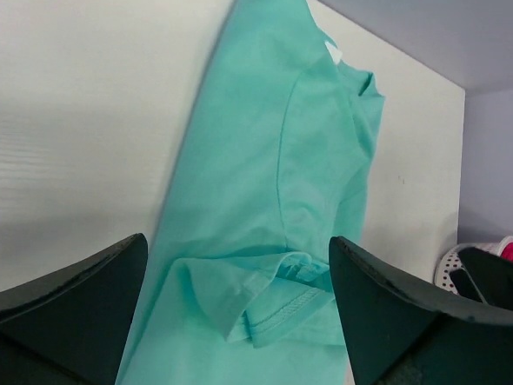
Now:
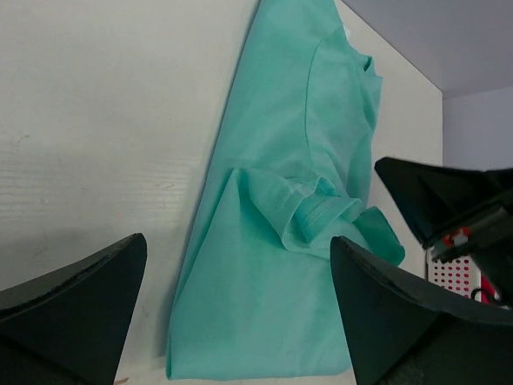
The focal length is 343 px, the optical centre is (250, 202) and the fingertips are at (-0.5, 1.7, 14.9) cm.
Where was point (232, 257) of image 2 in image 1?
[171, 364]
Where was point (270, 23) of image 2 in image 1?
[229, 70]
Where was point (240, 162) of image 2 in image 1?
[187, 245]
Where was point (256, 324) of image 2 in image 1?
out of view
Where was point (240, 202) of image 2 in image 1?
[183, 297]
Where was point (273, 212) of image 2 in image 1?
[216, 317]
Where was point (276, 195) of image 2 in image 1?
[218, 298]
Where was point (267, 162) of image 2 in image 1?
[224, 234]
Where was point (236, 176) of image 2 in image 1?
[178, 269]
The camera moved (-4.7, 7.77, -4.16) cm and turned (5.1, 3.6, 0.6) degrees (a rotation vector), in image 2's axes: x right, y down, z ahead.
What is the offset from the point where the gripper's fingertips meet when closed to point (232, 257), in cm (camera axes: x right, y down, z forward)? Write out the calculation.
In image 1: (171, 364)
Lens distortion: small
Corrected for the turn = (171, 364) rotated by (-5.1, -3.6, -0.6) degrees = (145, 407)
Disparity in y = 407 - 257 = 150 px
Pixels from centre = 407 - 202 = 205 px
Depth = (focal length * move down - pixels from centre * move ahead) / disparity = (343 * 7.77 - 205 * (-4.16)) / 150 = (2665.11 - (-852.8)) / 150 = 3517.91 / 150 = 23.5 cm
Right of the camera = (x - centre x) * depth / focal length = (232 - 250) * 23.5 / 343 = -1.2 cm
Down from the camera = (y - centre y) * depth / focal length = (257 - 202) * 23.5 / 343 = 3.8 cm
From the fingertips = (right, down, depth) - fingertips = (-1.2, 3.8, 23.5) - (-0.5, 1.7, 14.9) = (-0.7, 2.1, 8.6) cm
If I closed now, would that point be between the fingertips? no
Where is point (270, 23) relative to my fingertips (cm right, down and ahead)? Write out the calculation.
In image 1: (229, 70)
Lens distortion: small
Corrected for the turn = (229, 70) rotated by (-5.1, -3.6, -0.6) degrees = (207, 104)
Disparity in y = 104 - 23 = 81 px
Pixels from centre = 104 - 202 = -98 px
Depth = (focal length * move down - pixels from centre * move ahead) / disparity = (343 * 7.77 - (-98) * (-4.16)) / 81 = (2665.11 - 407.68) / 81 = 2257.43 / 81 = 27.9 cm
Right of the camera = (x - centre x) * depth / focal length = (270 - 250) * 27.9 / 343 = 1.6 cm
Down from the camera = (y - centre y) * depth / focal length = (23 - 202) * 27.9 / 343 = -14.6 cm
From the fingertips = (right, down, depth) - fingertips = (1.6, -14.6, 27.9) - (-0.5, 1.7, 14.9) = (2.1, -16.3, 13.0) cm
If I closed now, would that point be between the fingertips? no
